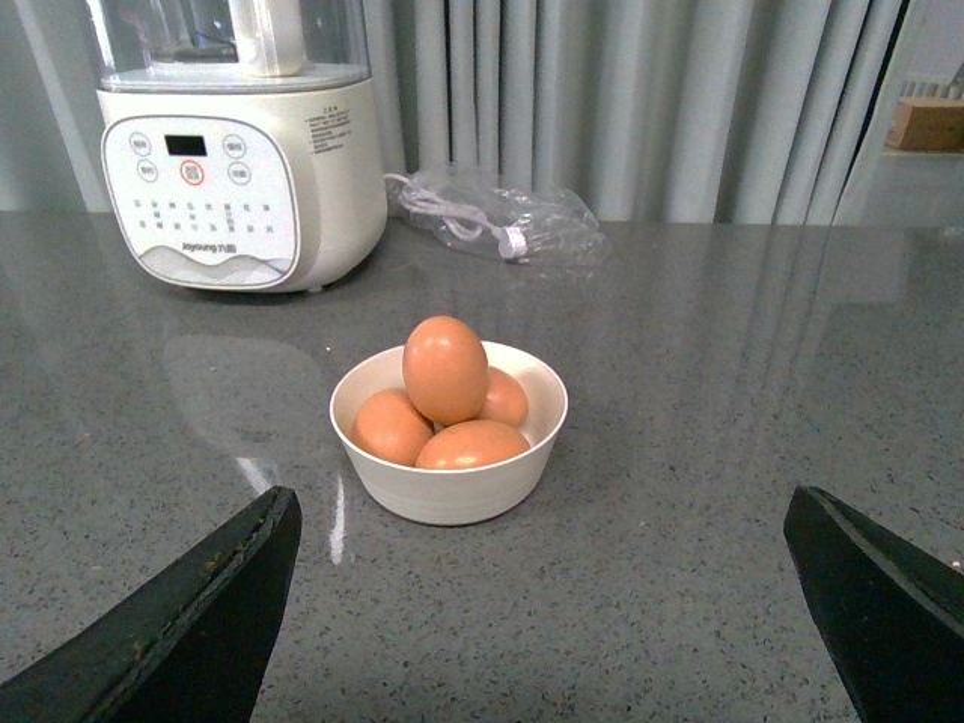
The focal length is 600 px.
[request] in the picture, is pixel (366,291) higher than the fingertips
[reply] Yes.
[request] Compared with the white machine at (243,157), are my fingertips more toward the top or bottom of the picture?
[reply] Bottom.
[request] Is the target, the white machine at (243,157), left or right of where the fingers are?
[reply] Left.
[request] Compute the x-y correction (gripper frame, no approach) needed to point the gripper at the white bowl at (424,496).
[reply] 1.4 inches left, 4.6 inches down.
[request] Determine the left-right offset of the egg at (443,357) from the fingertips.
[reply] 1.1 inches left.
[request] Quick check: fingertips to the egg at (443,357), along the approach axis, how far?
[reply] Approx. 6.8 inches.
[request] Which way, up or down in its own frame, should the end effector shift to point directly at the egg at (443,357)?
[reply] Down.
